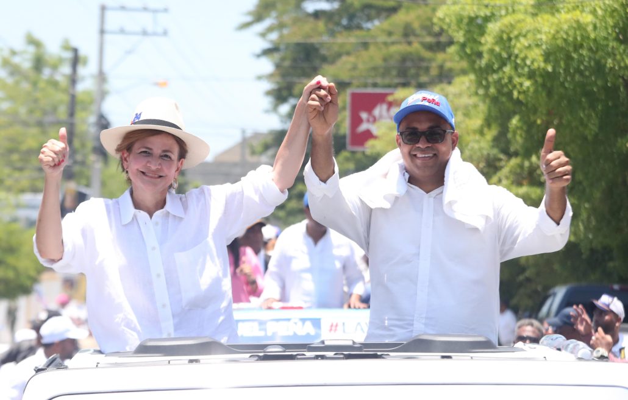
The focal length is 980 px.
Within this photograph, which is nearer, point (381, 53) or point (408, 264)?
point (408, 264)

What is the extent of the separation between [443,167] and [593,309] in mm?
6311

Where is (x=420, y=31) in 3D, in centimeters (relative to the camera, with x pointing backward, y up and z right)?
(-3056, 525, 331)

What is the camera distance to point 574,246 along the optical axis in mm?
13523

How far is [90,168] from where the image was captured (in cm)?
6506

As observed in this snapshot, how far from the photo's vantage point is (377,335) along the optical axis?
3.86 metres

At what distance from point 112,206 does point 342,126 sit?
2848cm

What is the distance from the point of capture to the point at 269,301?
23.6 ft

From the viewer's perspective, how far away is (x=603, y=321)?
303 inches

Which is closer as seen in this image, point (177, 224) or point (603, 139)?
point (177, 224)

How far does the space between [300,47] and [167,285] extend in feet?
107

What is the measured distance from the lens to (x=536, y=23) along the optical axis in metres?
9.52

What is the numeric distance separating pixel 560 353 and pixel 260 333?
9.41ft

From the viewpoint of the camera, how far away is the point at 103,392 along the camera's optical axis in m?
2.33

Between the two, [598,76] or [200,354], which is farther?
[598,76]

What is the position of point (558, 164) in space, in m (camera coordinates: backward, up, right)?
(-3.56, 0.13, 0.89)

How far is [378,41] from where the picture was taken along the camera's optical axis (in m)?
31.3

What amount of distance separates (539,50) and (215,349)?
7.07 m

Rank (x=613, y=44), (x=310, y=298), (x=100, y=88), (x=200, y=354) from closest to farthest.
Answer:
1. (x=200, y=354)
2. (x=310, y=298)
3. (x=613, y=44)
4. (x=100, y=88)

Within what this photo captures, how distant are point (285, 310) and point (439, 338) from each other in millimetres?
3119

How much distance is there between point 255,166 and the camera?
159 ft

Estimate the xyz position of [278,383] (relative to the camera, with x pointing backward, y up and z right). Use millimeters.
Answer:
(-2305, -430, -82)

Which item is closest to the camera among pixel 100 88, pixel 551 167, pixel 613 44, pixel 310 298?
pixel 551 167
